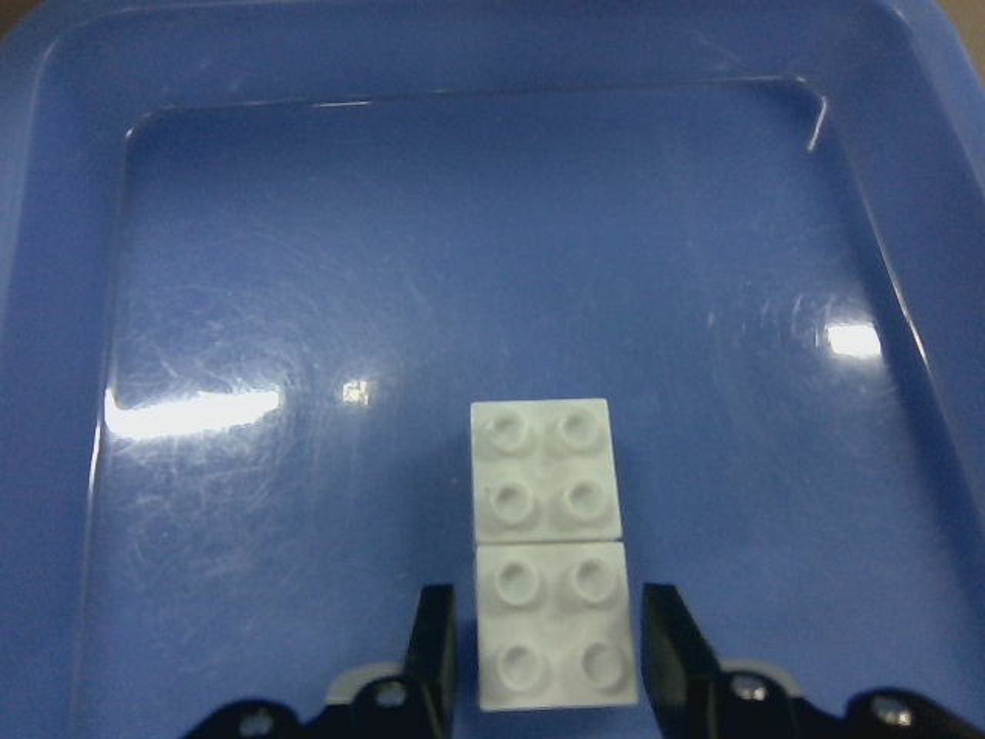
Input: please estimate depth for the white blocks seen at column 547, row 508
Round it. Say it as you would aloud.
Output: Fifteen centimetres.
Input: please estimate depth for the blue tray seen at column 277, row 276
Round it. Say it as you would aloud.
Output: Twenty centimetres.
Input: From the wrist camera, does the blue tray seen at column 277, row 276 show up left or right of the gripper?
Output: Left.
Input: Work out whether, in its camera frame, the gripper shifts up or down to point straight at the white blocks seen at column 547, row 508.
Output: Up.
